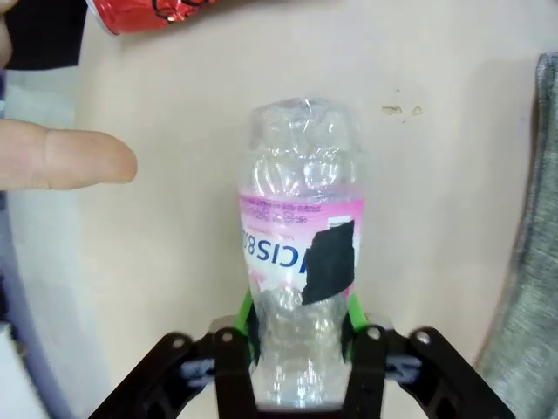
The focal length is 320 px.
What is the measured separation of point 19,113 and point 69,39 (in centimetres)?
5.9

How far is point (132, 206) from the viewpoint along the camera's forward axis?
0.16 m

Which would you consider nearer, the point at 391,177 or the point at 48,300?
the point at 391,177

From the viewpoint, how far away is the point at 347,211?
4.28 inches

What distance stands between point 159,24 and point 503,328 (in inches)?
10.61

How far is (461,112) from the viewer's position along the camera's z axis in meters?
0.14

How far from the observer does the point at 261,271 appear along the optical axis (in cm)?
11.7

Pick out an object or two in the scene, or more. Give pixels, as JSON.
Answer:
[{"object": "clear bottle", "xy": [302, 175]}]

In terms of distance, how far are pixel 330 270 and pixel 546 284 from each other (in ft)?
0.46

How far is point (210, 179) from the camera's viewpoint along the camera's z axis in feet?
0.51

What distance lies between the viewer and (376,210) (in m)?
0.16

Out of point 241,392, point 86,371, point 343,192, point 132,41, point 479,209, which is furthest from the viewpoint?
point 86,371

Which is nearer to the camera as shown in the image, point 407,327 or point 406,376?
point 406,376

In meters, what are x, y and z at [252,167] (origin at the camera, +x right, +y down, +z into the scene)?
(-0.011, -0.017, 0.109)

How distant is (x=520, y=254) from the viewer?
0.16 meters

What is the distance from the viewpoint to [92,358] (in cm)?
18.7

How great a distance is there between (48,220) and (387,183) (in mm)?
202

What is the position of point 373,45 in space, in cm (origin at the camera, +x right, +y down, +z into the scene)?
(4.5, -8.4, 13.8)
